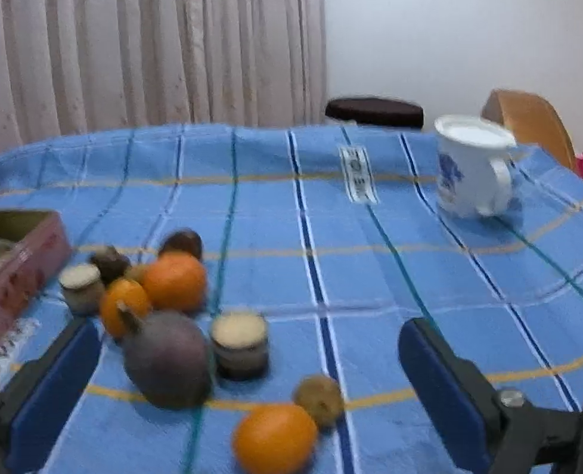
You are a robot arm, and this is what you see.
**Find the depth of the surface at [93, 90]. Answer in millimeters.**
approximately 1165 millimeters

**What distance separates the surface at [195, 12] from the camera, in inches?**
approximately 54.0 inches

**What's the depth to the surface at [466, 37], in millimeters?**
approximately 1994 millimeters

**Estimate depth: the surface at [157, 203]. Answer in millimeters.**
approximately 412 millimeters

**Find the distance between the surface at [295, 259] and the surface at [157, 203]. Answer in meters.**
approximately 0.197 meters

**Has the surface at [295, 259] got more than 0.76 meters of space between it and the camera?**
no

